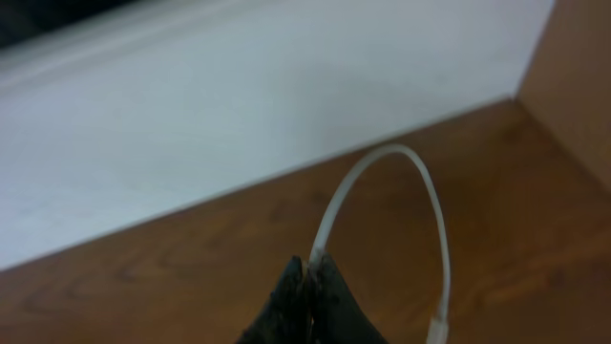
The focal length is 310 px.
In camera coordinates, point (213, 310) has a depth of twenty-one inches.
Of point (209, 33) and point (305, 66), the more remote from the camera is point (305, 66).
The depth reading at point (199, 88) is eighteen inches.
